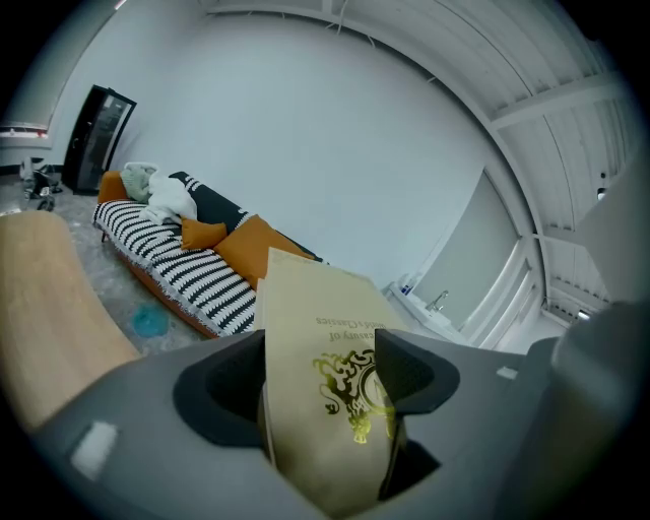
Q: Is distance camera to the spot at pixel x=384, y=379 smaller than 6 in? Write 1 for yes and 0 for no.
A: 1
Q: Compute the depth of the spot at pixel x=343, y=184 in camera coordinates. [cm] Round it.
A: Maybe 105 cm.
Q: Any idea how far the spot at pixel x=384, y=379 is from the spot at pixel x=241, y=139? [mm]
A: That's roughly 1463 mm.
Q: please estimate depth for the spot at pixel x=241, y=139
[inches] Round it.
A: I'd say 37 in.
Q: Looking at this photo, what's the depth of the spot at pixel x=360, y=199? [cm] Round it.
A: Approximately 108 cm.
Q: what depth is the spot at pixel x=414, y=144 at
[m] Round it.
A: The depth is 0.97 m.
